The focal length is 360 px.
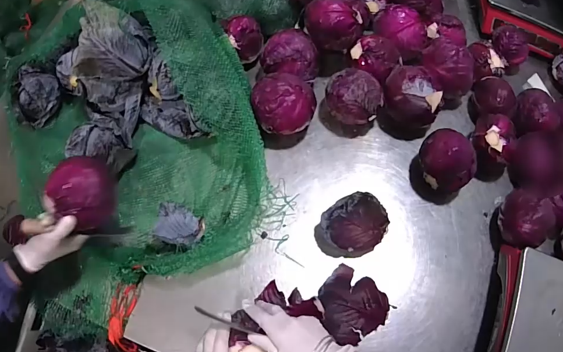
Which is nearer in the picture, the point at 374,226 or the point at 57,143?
the point at 374,226

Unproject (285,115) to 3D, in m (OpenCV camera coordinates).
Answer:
(0.008, -0.104, 0.613)

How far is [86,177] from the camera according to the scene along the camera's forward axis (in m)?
0.442

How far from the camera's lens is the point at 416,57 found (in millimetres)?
721

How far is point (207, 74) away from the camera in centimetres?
61.0

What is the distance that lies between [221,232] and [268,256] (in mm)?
94

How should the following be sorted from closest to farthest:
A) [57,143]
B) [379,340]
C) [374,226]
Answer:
[379,340], [374,226], [57,143]

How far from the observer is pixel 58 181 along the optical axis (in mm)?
426

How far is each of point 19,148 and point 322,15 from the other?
69.9 centimetres

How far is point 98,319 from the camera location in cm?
53.8

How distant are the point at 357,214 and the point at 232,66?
340mm

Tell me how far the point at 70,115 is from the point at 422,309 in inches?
33.92

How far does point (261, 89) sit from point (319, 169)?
17.9 centimetres

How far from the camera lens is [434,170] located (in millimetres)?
579

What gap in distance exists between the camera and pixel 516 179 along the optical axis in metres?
0.644

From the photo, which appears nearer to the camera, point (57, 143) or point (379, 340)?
point (379, 340)

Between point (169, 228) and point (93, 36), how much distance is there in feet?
1.254

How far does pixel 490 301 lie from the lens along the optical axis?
1.777 feet

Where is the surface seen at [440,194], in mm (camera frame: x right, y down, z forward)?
(293, 29, 607)

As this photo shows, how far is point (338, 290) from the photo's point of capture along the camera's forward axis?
0.551 meters

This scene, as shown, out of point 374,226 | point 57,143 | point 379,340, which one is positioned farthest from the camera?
point 57,143

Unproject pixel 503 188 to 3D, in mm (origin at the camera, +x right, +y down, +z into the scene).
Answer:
(465, 19, 639)
